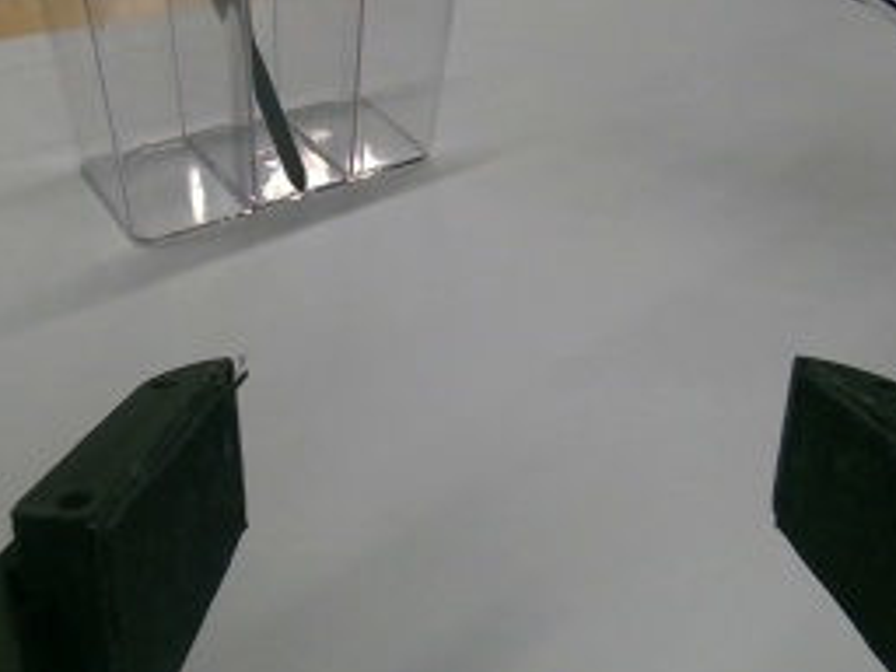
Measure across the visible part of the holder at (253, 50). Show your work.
Physical size ≈ 13.0 cm
Edge pixels: (68, 91), (439, 91)
Apparent size = 439 - 68 = 371 px
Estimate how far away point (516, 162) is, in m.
0.324
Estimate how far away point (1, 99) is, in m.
0.309
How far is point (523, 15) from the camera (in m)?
0.436
